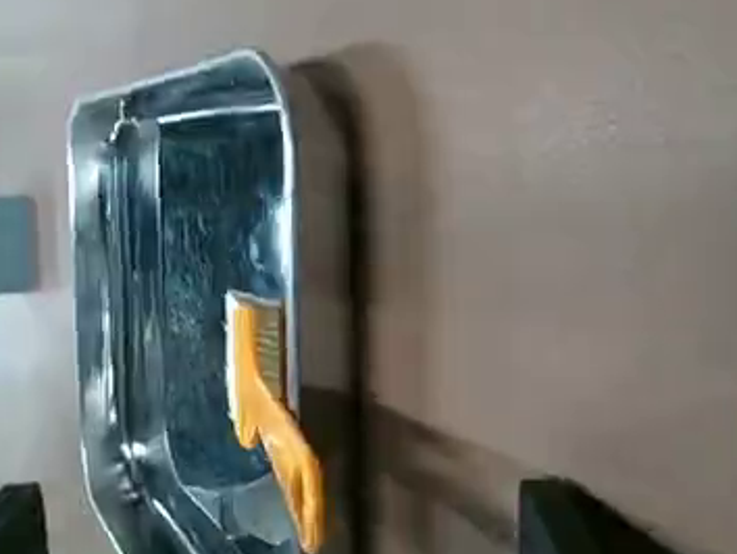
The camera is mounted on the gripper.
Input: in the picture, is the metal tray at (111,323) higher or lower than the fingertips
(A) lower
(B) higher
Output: (B)
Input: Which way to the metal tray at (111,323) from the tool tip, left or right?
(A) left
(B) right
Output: (A)
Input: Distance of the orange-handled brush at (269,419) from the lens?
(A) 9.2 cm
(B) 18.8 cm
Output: (B)
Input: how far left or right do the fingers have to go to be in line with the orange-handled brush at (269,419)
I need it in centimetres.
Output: 0.7 cm left
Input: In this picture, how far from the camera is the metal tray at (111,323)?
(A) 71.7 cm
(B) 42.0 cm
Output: (B)
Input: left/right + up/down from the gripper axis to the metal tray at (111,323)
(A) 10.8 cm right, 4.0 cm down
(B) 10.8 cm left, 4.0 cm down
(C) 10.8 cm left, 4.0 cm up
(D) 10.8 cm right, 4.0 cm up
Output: (B)
